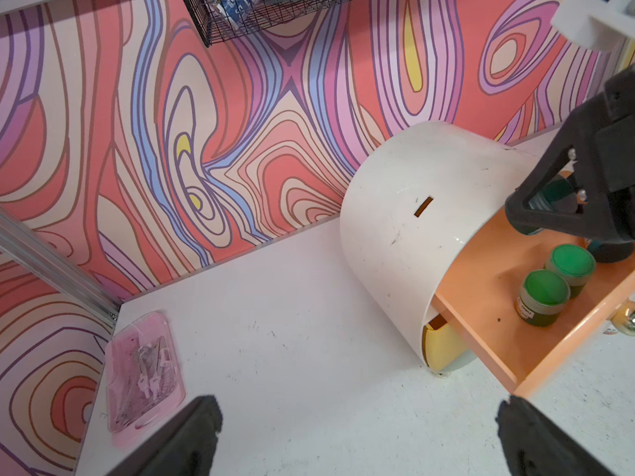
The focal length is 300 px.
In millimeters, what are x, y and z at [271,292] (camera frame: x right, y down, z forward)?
(-83, 96, 583)

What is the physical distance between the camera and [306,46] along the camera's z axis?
0.515 metres

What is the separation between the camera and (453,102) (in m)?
0.611

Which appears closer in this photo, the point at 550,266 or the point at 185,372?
the point at 550,266

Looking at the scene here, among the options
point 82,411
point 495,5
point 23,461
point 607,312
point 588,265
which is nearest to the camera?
point 607,312

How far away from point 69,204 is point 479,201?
2.142 feet

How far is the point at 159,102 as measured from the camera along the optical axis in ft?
1.709

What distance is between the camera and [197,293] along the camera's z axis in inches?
25.34

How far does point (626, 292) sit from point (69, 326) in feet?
2.630

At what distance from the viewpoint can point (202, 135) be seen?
1.841ft

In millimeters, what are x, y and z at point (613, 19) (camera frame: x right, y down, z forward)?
(155, -107, 140)

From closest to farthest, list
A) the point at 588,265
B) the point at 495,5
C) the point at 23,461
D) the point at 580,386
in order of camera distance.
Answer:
the point at 588,265 < the point at 580,386 < the point at 23,461 < the point at 495,5

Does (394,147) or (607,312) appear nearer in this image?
(607,312)

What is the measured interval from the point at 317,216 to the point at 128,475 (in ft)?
2.095

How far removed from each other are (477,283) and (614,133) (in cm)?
17.0

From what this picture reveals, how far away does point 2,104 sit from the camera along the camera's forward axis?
48.2 cm

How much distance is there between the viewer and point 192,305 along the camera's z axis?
2.042ft

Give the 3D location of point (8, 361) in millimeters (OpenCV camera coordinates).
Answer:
(-448, 172, 505)

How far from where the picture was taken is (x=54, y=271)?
0.615 m

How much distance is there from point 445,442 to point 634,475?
0.187m

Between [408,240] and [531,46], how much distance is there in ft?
1.933

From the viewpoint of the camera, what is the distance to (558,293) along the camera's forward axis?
0.214 meters

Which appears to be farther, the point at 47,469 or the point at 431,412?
the point at 47,469
